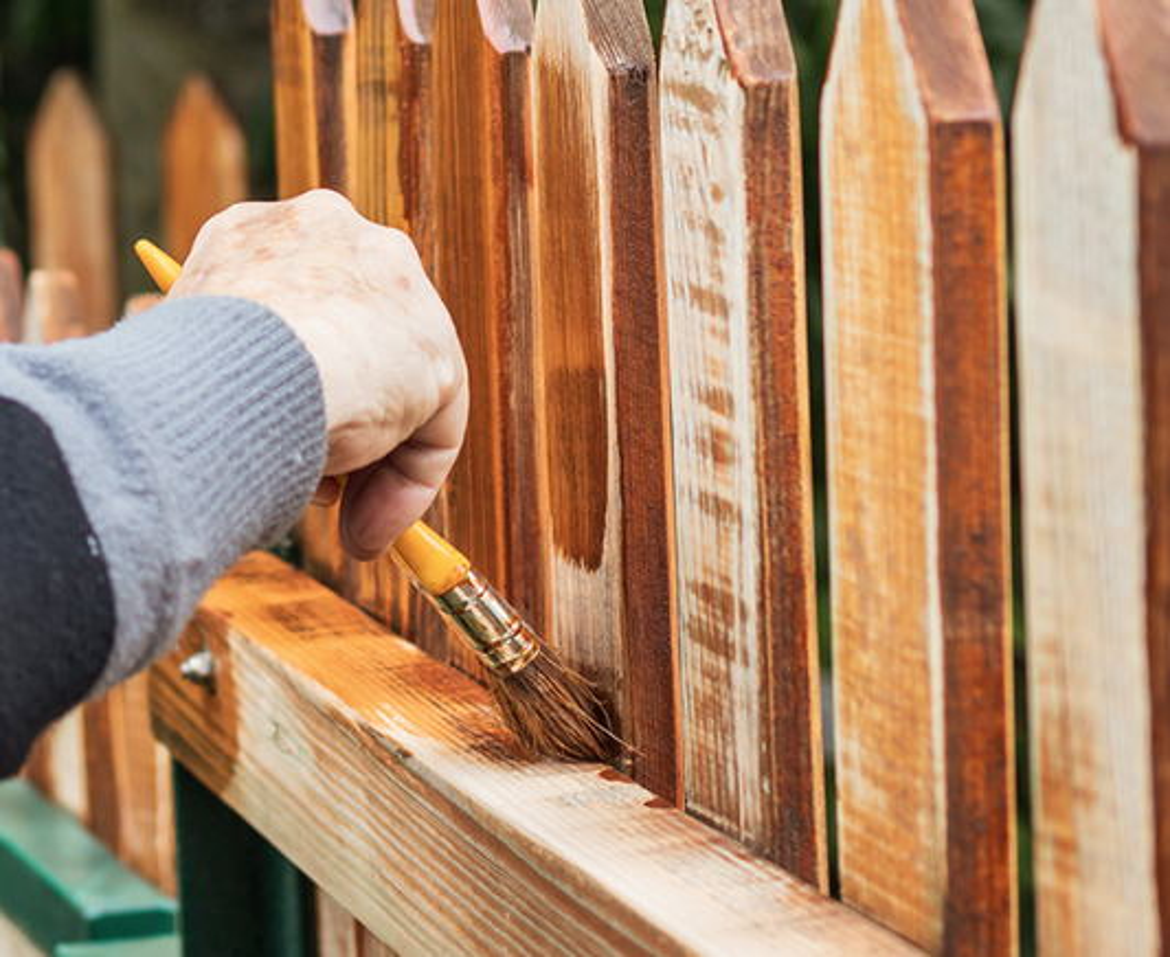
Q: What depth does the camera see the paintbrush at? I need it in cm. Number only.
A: 65.3
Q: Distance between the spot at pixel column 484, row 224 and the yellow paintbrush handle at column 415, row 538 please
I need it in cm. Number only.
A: 11.8
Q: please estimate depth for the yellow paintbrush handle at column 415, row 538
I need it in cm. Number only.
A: 65.7
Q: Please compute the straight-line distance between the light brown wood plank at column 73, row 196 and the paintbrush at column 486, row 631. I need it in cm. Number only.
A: 103.1
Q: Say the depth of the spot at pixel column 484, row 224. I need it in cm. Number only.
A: 71.1
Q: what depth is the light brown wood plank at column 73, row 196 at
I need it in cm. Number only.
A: 158.9
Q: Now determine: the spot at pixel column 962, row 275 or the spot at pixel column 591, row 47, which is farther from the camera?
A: spot at pixel column 591, row 47
